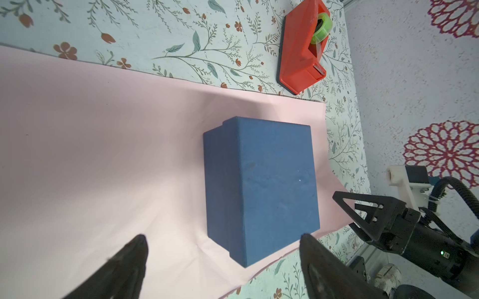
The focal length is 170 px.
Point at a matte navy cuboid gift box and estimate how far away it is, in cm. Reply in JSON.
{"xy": [260, 178], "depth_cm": 16.9}
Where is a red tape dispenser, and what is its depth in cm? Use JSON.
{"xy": [306, 23], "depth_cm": 29.8}
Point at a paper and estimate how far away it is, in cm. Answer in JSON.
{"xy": [102, 175], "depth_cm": 15.9}
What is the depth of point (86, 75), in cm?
16.0
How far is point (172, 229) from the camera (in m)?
0.189
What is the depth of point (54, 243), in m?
0.137
